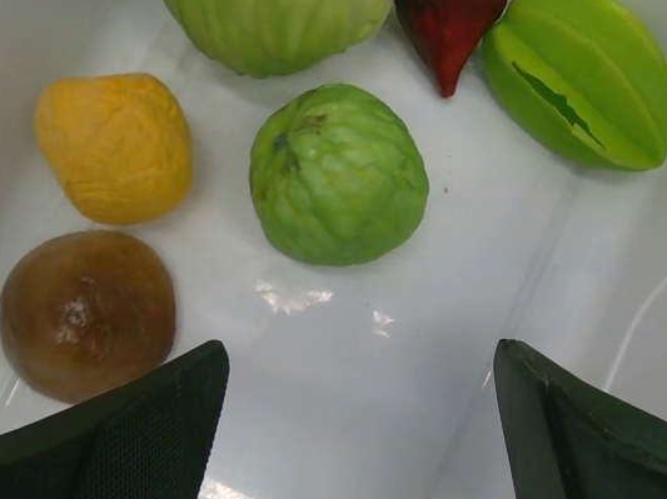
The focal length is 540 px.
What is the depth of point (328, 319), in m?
0.26
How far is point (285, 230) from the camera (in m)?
0.20
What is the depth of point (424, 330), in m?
0.26
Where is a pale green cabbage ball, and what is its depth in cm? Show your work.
Location: (269, 24)
Edge pixels: (183, 27), (378, 27)
Apparent size = 378 - 183 = 195 px
Actual size ≈ 7.6 cm
Depth = focal length × actual size / apparent size = 540 × 7.6 / 195 = 21.0 cm
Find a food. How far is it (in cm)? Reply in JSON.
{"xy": [88, 295], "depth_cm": 22.3}
